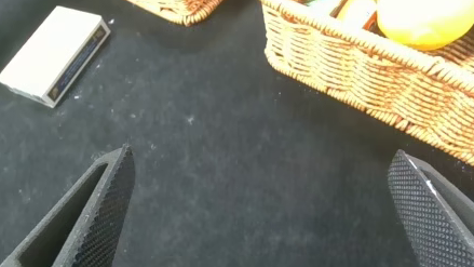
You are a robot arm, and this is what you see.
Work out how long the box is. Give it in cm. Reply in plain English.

I'd say 9.7 cm.

